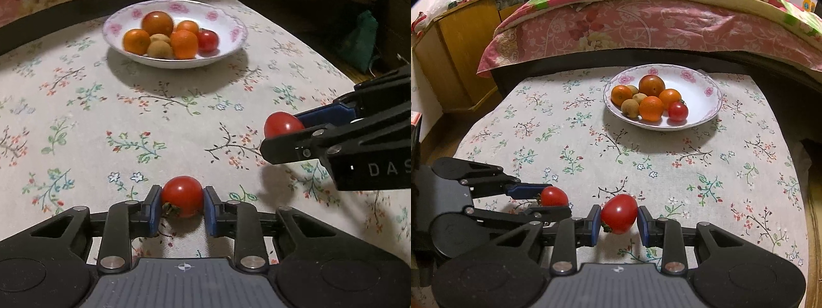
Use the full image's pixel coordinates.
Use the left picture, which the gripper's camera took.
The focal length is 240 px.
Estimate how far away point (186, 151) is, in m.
0.198
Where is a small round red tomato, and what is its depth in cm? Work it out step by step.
Location: (182, 196)
Endpoints: (176, 206), (197, 179)
Apparent span = √((197 − 176)² + (206 − 179)²) = 34 px
Actual span ≈ 2.2 cm
Distance from the camera = focal length × actual span ÷ apparent span = 240 × 2.2 ÷ 34 = 15.5 cm
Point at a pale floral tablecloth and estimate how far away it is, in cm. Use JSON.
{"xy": [58, 129], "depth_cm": 20.0}
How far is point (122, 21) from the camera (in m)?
0.294
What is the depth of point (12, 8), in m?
0.235
